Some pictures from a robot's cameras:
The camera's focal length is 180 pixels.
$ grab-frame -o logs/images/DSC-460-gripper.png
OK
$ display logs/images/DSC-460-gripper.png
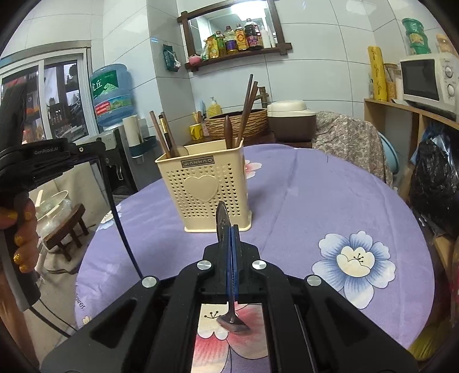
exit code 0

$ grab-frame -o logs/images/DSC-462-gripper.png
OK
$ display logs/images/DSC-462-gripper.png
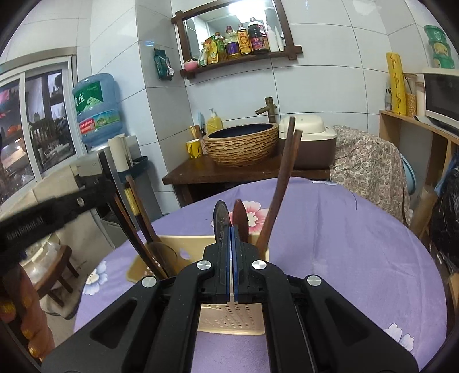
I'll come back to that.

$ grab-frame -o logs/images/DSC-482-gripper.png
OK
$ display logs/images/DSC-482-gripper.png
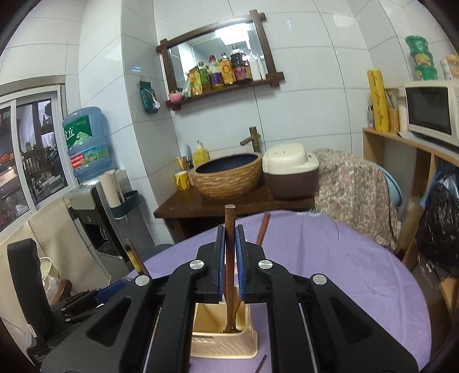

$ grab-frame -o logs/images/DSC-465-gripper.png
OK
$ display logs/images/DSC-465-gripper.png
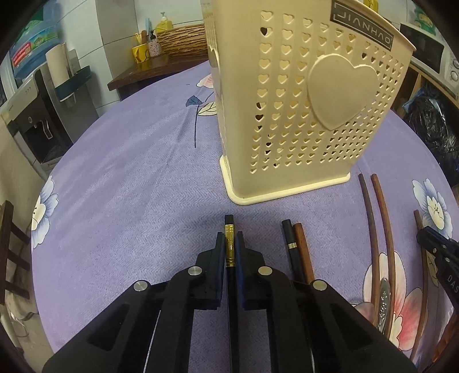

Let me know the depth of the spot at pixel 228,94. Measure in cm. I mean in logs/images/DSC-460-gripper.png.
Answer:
116.8cm
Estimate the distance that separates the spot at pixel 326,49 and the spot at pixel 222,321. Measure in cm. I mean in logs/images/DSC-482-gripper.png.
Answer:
134.8cm
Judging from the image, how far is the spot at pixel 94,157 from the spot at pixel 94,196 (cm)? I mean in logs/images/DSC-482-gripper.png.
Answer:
20.4cm
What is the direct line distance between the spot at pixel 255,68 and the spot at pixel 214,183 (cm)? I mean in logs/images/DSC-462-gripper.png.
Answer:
75.5cm
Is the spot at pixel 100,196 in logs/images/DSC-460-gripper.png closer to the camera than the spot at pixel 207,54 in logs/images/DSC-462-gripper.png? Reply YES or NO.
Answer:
NO
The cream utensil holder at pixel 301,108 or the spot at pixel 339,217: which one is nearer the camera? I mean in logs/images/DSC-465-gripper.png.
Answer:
The cream utensil holder at pixel 301,108
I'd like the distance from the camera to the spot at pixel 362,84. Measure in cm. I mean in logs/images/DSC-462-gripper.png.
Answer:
71.4cm
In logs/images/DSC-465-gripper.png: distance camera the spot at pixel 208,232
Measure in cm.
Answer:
13.3cm
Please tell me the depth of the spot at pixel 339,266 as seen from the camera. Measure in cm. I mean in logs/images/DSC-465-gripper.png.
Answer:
11.1cm
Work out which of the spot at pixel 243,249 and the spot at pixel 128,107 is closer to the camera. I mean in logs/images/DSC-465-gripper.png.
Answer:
The spot at pixel 243,249
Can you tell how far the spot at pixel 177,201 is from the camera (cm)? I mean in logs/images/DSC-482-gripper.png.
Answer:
95.6cm
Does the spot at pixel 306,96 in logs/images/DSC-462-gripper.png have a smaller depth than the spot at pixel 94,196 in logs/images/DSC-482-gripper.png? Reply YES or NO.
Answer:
NO
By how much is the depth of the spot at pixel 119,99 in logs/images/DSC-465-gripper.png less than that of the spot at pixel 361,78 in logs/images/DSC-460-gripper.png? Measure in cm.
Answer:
17.5cm
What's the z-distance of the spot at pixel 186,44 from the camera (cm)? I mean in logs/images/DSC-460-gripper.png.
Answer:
102.1cm
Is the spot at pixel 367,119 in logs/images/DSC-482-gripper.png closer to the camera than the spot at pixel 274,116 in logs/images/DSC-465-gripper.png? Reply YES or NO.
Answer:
NO
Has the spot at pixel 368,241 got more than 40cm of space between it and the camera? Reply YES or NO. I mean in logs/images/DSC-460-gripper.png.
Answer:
NO
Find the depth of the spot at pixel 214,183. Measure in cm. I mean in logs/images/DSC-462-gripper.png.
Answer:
106.7cm
